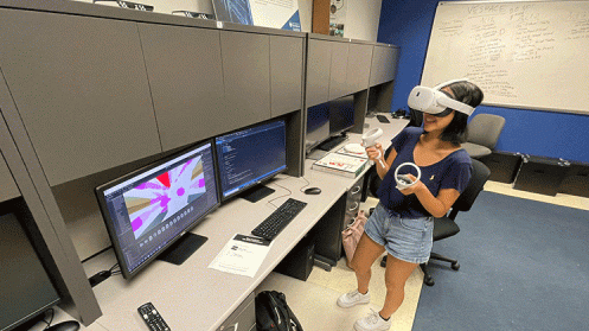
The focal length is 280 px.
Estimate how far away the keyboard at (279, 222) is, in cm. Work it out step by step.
Edge pixels: (259, 238), (298, 200)
Real size ≈ 29.3 cm
Size in pixels = sqrt((298 - 259)^2 + (238 - 200)^2) = 54 px
Distance = focal length * real size / size in pixels = 280 * 29.3 / 54 = 151.9 cm
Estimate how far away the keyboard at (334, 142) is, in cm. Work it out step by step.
Edge pixels: (321, 149), (346, 135)
Real size ≈ 28.8 cm
Size in pixels = sqrt((346 - 321)^2 + (149 - 135)^2) = 29 px
Distance = focal length * real size / size in pixels = 280 * 28.8 / 29 = 278.1 cm
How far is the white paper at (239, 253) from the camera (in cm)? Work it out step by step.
Edge pixels: (208, 267), (269, 243)
Real size ≈ 29.6 cm
Size in pixels = sqrt((269 - 208)^2 + (267 - 243)^2) = 66 px
Distance = focal length * real size / size in pixels = 280 * 29.6 / 66 = 125.6 cm
